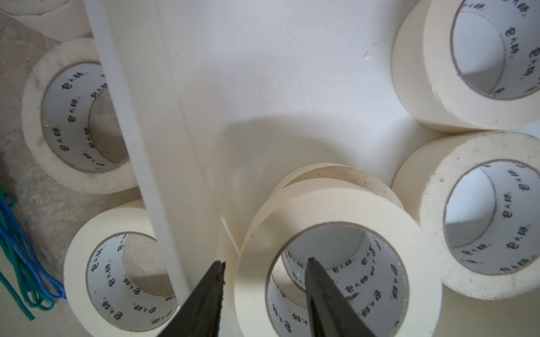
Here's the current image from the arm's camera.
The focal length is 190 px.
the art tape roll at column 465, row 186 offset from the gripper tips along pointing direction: 82 millimeters
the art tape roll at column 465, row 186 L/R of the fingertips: right
